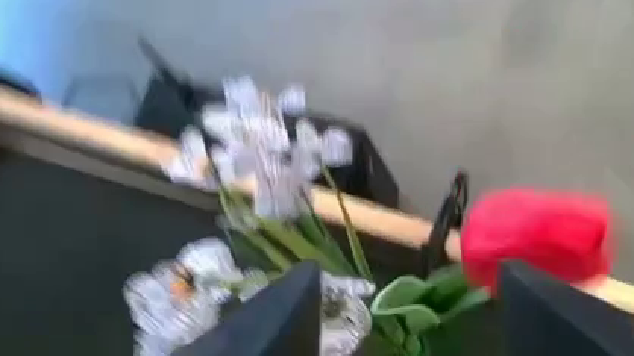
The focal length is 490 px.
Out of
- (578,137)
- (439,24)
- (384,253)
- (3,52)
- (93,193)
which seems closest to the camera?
(384,253)

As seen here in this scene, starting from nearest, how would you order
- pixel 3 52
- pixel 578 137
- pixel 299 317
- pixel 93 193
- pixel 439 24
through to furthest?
1. pixel 299 317
2. pixel 93 193
3. pixel 578 137
4. pixel 439 24
5. pixel 3 52

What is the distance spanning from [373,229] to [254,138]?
27.6 cm

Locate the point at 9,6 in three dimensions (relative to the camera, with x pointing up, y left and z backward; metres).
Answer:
(0.623, 1.112, -1.946)

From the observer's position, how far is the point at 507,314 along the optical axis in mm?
93

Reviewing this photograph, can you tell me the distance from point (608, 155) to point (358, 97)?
69.6 cm

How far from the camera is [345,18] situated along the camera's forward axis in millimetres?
1516

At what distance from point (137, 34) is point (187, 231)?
1.414 m

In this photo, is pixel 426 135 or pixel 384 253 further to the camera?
pixel 426 135

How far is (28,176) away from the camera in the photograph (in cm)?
59.2

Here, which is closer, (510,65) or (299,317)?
(299,317)

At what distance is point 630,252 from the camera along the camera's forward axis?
3.668ft

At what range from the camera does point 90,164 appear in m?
0.567

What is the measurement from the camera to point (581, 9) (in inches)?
51.25

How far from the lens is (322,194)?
0.477 metres

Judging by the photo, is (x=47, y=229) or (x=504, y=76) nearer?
(x=47, y=229)

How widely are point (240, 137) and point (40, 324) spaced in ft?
1.546

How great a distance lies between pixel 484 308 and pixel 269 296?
0.370 metres

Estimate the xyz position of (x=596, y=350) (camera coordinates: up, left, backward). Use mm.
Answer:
(-24, -39, -63)

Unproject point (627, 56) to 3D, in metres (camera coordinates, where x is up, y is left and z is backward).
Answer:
(0.326, -0.829, -1.234)

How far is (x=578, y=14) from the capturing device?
1302mm

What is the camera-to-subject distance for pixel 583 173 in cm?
119.6
